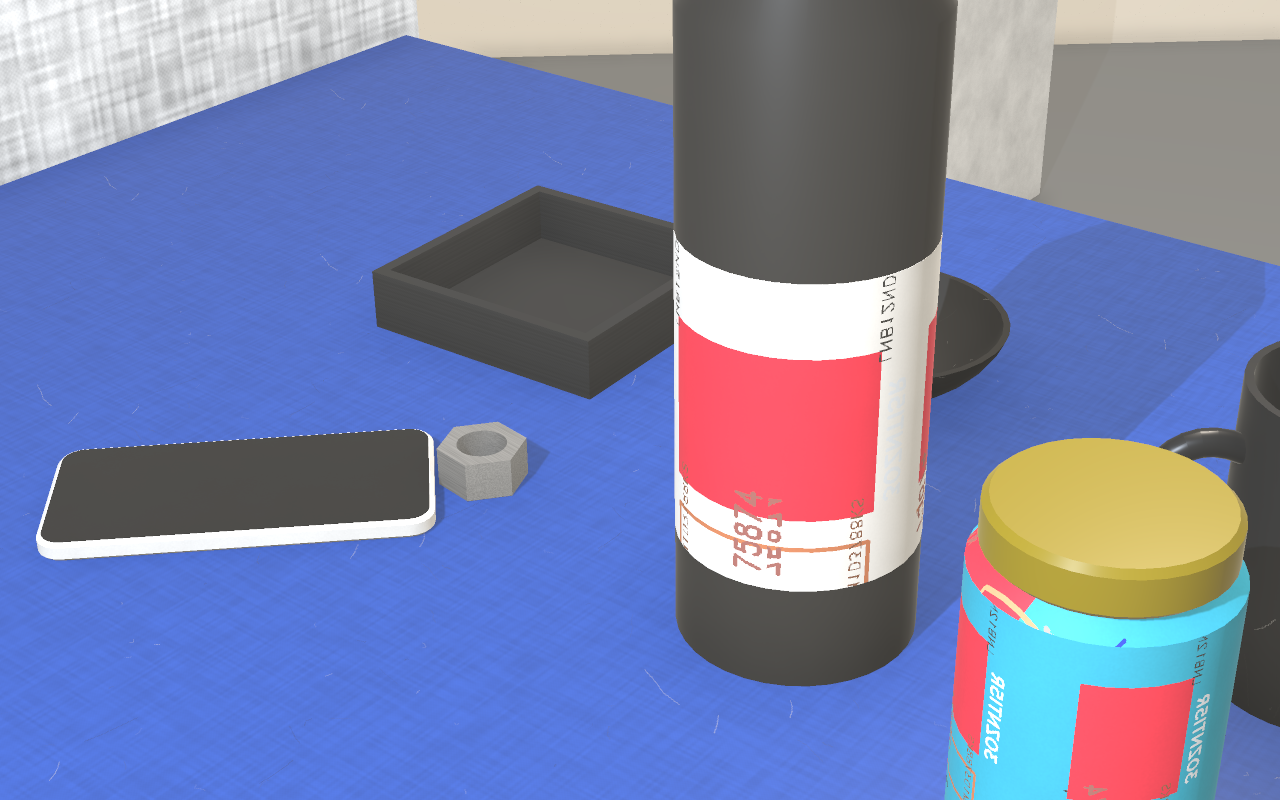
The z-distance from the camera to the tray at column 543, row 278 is 38 inches.
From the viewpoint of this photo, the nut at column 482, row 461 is 31 inches away.
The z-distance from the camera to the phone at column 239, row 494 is 31 inches.
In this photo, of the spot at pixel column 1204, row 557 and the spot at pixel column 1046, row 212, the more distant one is the spot at pixel column 1046, row 212.
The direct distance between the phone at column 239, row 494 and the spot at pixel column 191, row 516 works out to 1 inch.
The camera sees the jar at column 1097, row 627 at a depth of 19 inches.
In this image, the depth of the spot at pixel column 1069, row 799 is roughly 20 inches.
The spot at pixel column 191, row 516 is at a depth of 30 inches.
